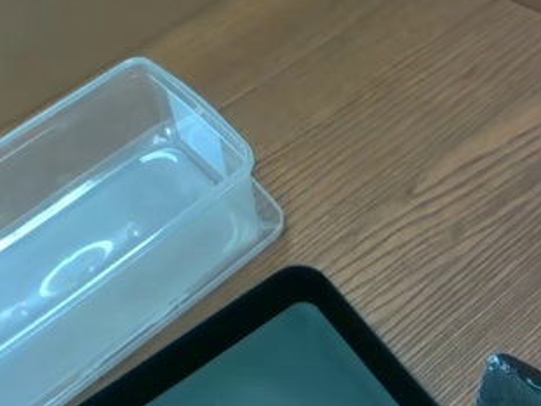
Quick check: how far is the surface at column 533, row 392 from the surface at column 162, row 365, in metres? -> 0.356
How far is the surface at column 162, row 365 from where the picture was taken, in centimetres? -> 41.0
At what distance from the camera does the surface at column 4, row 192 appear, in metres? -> 0.496
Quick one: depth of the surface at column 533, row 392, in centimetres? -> 8.6
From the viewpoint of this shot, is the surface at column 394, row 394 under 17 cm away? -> No.
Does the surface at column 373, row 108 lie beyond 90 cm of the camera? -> No.
